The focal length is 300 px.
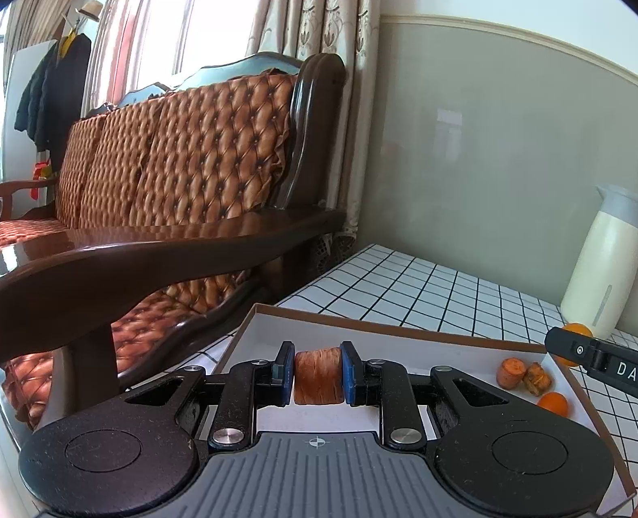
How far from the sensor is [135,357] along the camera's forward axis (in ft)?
1.28

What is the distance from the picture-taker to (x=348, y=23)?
1.708 feet

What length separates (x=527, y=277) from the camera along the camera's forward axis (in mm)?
528

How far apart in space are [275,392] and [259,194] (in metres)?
0.48

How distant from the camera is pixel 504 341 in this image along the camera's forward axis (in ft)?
0.87

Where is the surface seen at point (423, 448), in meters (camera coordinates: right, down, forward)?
(0.023, 0.042, 0.055)

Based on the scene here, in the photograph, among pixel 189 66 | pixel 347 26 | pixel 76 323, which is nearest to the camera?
pixel 76 323

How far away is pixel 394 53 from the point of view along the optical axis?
55.3 centimetres

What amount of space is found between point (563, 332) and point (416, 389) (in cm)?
14.7

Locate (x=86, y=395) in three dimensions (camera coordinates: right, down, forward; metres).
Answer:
(-0.244, 0.138, 0.221)

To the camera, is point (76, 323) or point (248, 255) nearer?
point (76, 323)

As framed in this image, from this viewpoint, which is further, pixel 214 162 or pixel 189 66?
pixel 189 66

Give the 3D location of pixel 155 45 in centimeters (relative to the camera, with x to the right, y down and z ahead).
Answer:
(-82.0, -110.1, 108.4)

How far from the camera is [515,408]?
0.201 ft

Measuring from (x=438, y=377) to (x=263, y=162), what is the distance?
520 millimetres

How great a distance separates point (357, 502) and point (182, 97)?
873 mm

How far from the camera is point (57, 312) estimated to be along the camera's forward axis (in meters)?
0.17

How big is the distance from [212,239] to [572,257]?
66.1cm

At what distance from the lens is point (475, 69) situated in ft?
1.58

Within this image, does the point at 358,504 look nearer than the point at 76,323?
Yes

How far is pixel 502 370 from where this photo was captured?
25.4cm

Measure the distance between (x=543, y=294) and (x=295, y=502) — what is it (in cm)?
67.8

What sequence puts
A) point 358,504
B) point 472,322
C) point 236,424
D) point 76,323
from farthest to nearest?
1. point 472,322
2. point 76,323
3. point 236,424
4. point 358,504
